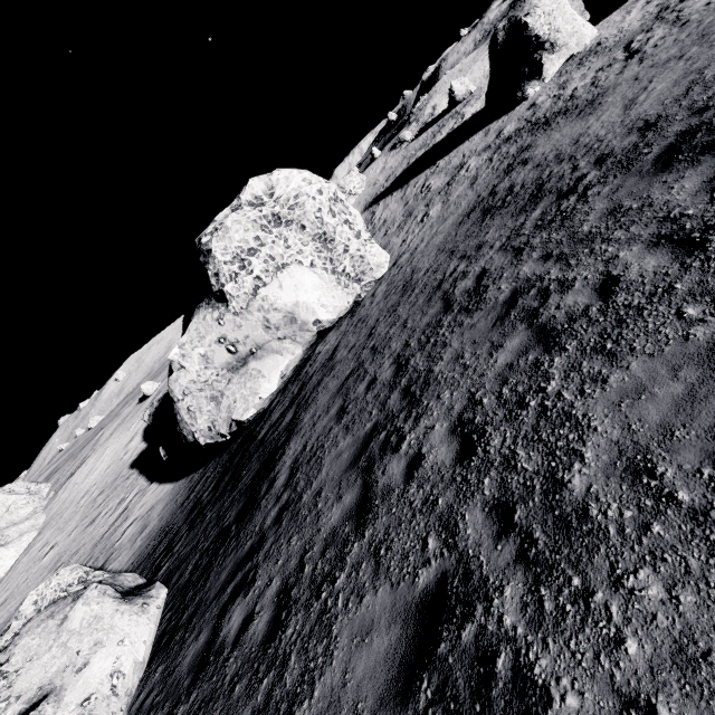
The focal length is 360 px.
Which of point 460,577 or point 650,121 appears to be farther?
point 650,121

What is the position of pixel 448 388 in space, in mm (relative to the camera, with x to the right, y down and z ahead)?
(1722, 581, 6762)

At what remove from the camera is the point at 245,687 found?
5141mm

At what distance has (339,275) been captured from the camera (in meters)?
16.7

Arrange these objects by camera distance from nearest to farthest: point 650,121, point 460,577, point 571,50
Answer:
point 460,577, point 650,121, point 571,50

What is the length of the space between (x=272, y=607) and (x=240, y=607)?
1.18m

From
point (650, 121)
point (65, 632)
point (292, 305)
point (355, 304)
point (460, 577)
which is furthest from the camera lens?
point (355, 304)

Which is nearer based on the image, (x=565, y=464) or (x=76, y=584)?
(x=565, y=464)

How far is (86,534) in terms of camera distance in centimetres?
2970

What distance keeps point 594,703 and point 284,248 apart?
15.5 metres

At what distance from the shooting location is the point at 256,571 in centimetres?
730

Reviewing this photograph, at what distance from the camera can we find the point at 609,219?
22.4 ft

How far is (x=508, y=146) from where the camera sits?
17594mm

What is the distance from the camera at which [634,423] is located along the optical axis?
12.1 ft

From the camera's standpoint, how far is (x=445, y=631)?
3576mm

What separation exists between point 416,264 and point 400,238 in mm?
6277

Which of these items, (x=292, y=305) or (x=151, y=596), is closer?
(x=151, y=596)

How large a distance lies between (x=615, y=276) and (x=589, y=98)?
1323 centimetres

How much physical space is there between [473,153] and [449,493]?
75.1ft

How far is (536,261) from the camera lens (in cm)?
776

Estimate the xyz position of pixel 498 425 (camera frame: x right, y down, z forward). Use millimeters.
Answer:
(2020, 966, 5109)

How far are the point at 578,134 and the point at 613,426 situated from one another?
12278 millimetres

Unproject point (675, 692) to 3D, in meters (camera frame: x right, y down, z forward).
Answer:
(2.00, 2.10, 2.25)
